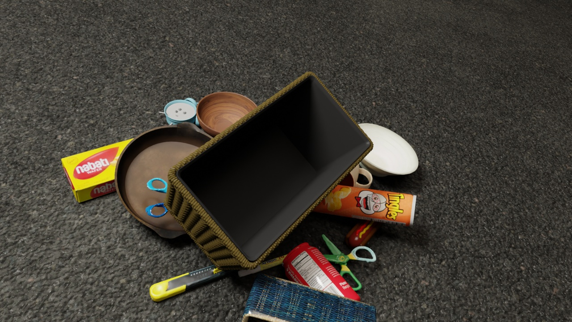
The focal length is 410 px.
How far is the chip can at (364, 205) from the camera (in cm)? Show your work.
Edge pixels: (315, 206), (413, 220)
True span across the view ≈ 20.0 cm
Span in pixels = √((413 − 315)² + (220 − 206)²) = 99 px
Distance = focal length × true span ÷ span in pixels = 410 × 20.0 ÷ 99 = 82.8 cm
